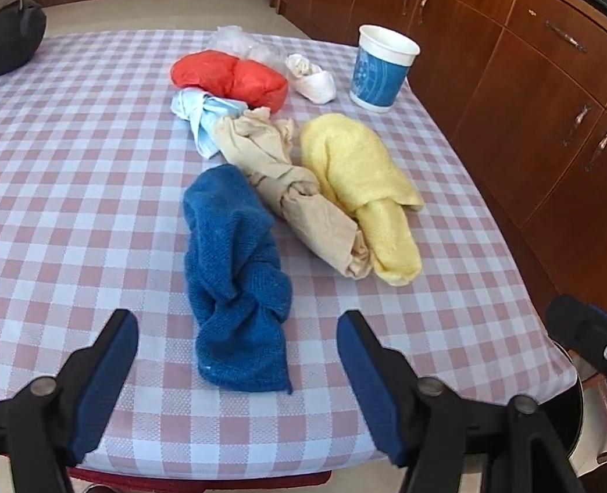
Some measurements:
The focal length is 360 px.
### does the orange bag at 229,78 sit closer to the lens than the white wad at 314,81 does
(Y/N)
Y

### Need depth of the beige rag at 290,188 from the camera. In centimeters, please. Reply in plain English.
The z-distance from the camera to the beige rag at 290,188 is 22.2 cm.

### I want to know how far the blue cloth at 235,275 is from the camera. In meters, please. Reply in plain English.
Seen from the camera, the blue cloth at 235,275 lies at a depth of 0.170 m.

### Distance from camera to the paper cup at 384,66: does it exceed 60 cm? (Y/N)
N

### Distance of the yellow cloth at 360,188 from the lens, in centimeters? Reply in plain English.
The yellow cloth at 360,188 has a depth from the camera of 23.4 cm.

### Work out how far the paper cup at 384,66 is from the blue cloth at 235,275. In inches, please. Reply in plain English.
The real-world distance between the paper cup at 384,66 and the blue cloth at 235,275 is approximately 11.1 in.

